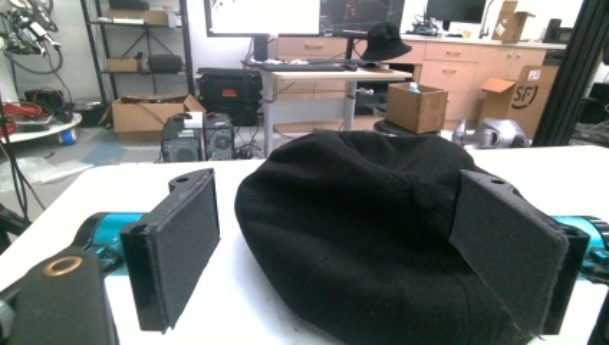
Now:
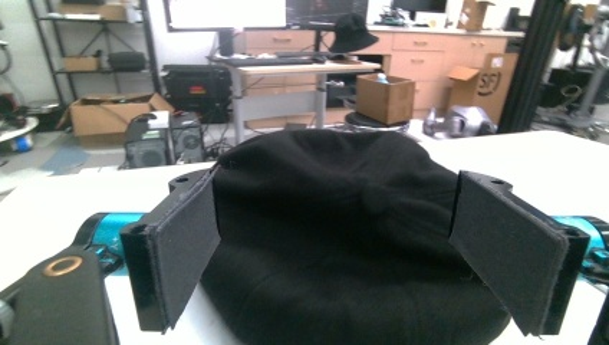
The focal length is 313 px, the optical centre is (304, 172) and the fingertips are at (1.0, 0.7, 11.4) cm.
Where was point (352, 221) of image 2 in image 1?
[402, 214]
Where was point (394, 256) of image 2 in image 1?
[441, 249]
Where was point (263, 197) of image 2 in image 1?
[318, 189]
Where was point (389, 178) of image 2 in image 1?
[439, 177]
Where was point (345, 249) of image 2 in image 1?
[394, 240]
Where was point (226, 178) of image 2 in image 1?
[281, 171]
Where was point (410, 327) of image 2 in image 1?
[461, 310]
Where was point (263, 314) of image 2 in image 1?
[323, 290]
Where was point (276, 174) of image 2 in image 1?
[331, 168]
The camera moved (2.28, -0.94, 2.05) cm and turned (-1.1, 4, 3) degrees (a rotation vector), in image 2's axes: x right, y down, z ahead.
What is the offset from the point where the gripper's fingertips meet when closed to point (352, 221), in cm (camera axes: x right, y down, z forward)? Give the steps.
Match in image 1: (402, 214)
Lens distortion: small
Without the rotation = (402, 214) rotated by (1.1, -4, -3) degrees = (380, 203)
Parallax in x = 380 - 352 = 28 px
Pixels from centre = 380 - 304 = 76 px
Depth = (focal length · move right - pixels from centre · move ahead) / parallax = (313 · 2.28 - 76 · 2.05) / 28 = (713.64 - 155.8) / 28 = 557.84 / 28 = 19.9 cm
Right of the camera = (x - centre x) · depth / focal length = (352 - 304) · 19.9 / 313 = 3.1 cm
Down from the camera = (y - centre y) · depth / focal length = (221 - 172) · 19.9 / 313 = 3.1 cm
Offset = (right, down, depth) - fingertips = (3.1, 3.1, 19.9) - (1.0, 0.7, 11.4) = (2.1, 2.4, 8.5) cm
Would the fingertips close on that exact spot? no
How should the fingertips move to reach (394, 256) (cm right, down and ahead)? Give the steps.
Match in image 1: (441, 249)
Lens distortion: small
Without the rotation = (441, 249) rotated by (1.1, -4, -3) degrees = (419, 234)
Parallax in x = 419 - 394 = 25 px
Pixels from centre = 419 - 304 = 115 px
Depth = (focal length · move right - pixels from centre · move ahead) / parallax = (313 · 2.28 - 115 · 2.05) / 25 = (713.64 - 235.75) / 25 = 477.89 / 25 = 19.1 cm
Right of the camera = (x - centre x) · depth / focal length = (394 - 304) · 19.1 / 313 = 5.5 cm
Down from the camera = (y - centre y) · depth / focal length = (256 - 172) · 19.1 / 313 = 5.1 cm
Offset = (right, down, depth) - fingertips = (5.5, 5.1, 19.1) - (1.0, 0.7, 11.4) = (4.5, 4.4, 7.7) cm
Would the fingertips close on that exact spot? no
